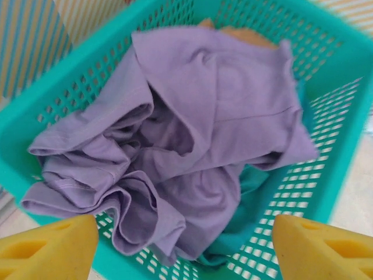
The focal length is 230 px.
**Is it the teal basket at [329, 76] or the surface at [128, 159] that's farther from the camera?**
The teal basket at [329, 76].

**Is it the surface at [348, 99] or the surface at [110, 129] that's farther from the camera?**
The surface at [348, 99].

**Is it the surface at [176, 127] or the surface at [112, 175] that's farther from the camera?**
The surface at [176, 127].

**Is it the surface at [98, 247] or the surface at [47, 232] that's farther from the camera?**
The surface at [98, 247].

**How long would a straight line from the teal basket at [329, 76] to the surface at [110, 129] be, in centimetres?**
About 28.2 centimetres.

